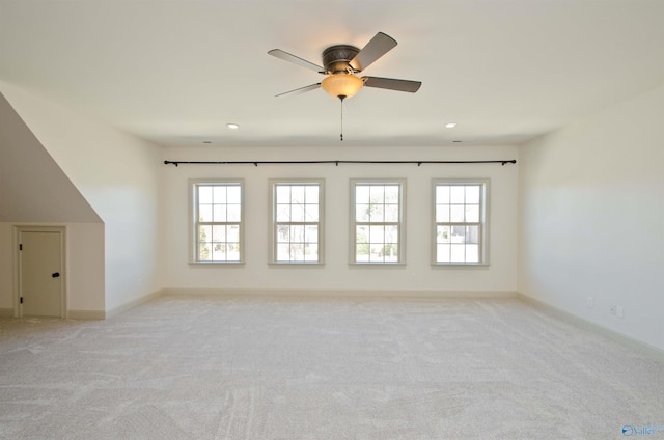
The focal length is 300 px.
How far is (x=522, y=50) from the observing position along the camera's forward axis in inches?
88.7

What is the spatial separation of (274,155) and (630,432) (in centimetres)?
538

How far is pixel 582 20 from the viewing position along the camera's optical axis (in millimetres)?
1907

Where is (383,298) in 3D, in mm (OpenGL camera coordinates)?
(920, -1404, -5316)

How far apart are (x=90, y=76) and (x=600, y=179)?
5685 millimetres

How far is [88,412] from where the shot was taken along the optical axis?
2232 millimetres

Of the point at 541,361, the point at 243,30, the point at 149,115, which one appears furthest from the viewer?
the point at 149,115

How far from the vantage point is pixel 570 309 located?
164 inches

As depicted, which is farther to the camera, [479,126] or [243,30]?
[479,126]

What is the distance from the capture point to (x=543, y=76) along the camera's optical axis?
2.67 meters

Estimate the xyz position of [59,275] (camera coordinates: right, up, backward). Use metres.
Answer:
(-3.87, -0.79, -4.22)

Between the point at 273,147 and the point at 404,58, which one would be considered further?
the point at 273,147

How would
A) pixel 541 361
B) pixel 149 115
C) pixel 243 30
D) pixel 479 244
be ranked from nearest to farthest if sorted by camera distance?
pixel 243 30 → pixel 541 361 → pixel 149 115 → pixel 479 244

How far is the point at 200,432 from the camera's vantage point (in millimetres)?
2023

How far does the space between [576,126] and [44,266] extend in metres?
7.68

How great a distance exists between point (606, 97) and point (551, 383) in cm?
301

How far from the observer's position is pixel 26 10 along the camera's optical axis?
6.04 ft

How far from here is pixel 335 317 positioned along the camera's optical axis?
4328 millimetres

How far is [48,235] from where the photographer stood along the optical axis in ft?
13.8

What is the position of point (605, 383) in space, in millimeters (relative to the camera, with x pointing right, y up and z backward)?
(2408, -1440, -2613)

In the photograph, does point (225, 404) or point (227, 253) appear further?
point (227, 253)

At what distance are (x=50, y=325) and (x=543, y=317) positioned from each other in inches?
269

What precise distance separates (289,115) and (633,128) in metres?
3.92
